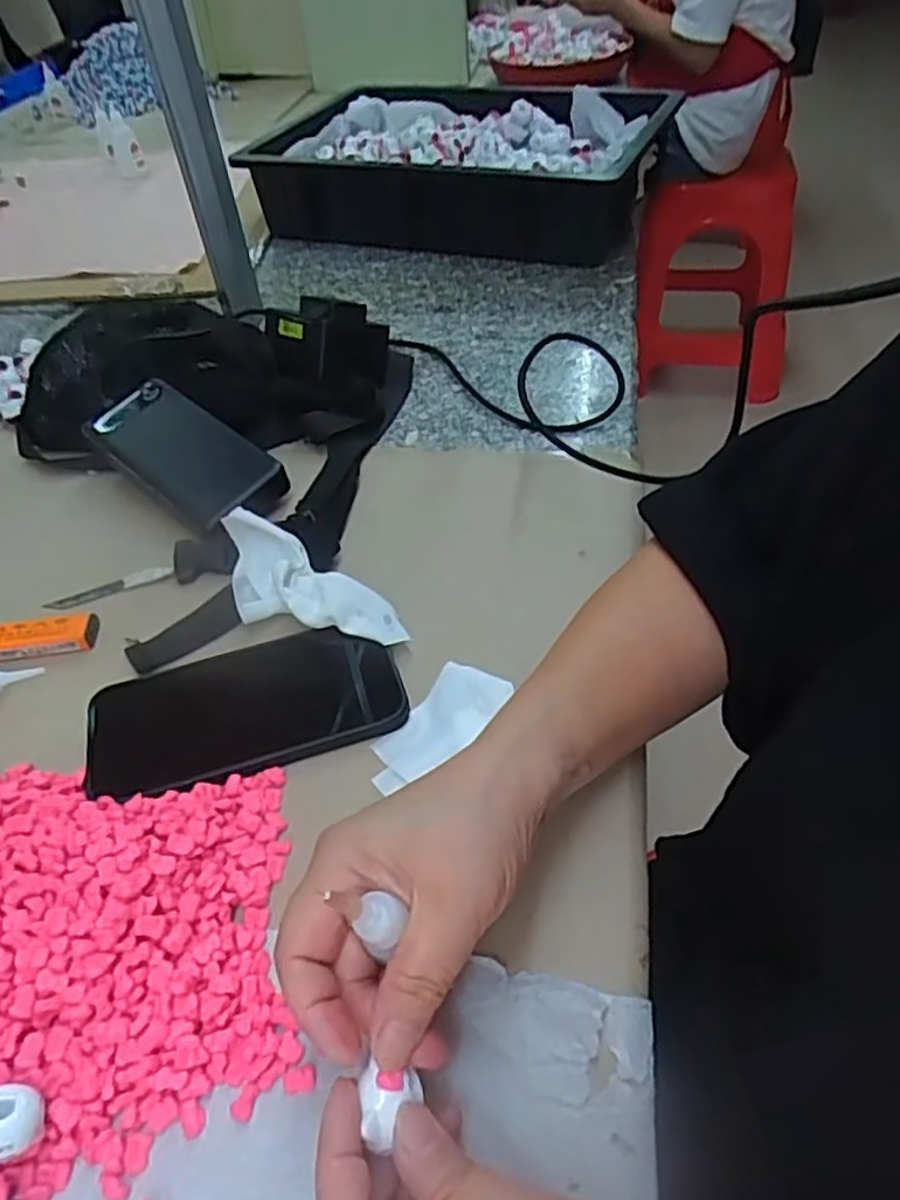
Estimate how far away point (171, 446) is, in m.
0.535
